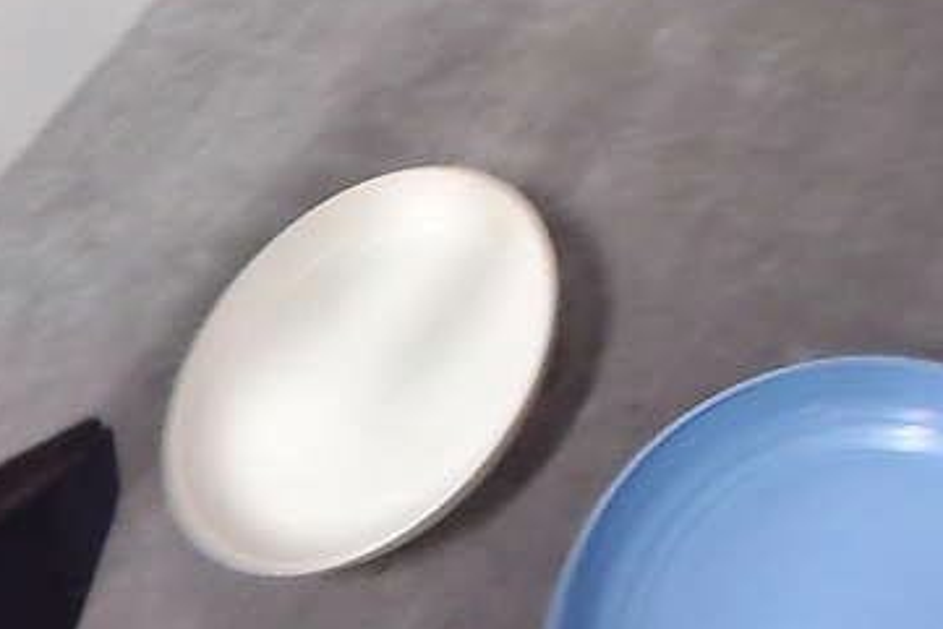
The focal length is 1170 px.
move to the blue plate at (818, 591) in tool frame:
right: 0.09 m, down: 0.19 m and forward: 0.20 m
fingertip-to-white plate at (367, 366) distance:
0.43 m
